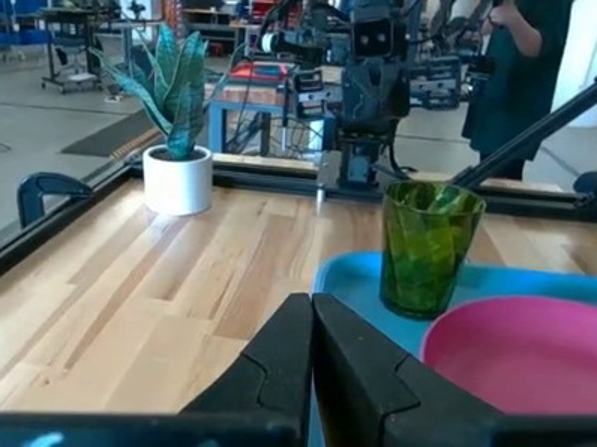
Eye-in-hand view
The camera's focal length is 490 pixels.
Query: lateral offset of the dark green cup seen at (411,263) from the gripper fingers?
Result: Right by 11.8 cm
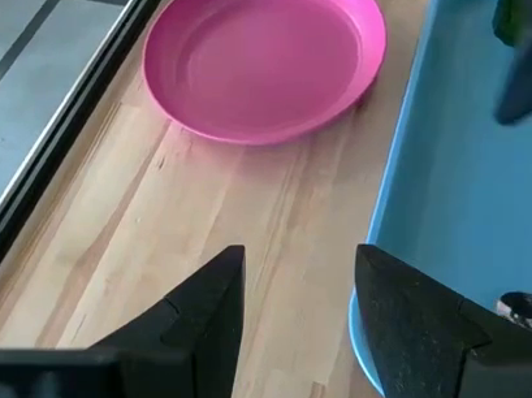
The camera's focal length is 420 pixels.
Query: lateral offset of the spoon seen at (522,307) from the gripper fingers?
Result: Right by 17.6 cm
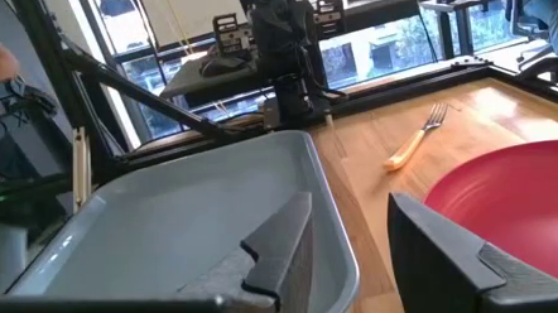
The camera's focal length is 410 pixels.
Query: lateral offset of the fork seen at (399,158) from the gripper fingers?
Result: Right by 9.7 cm
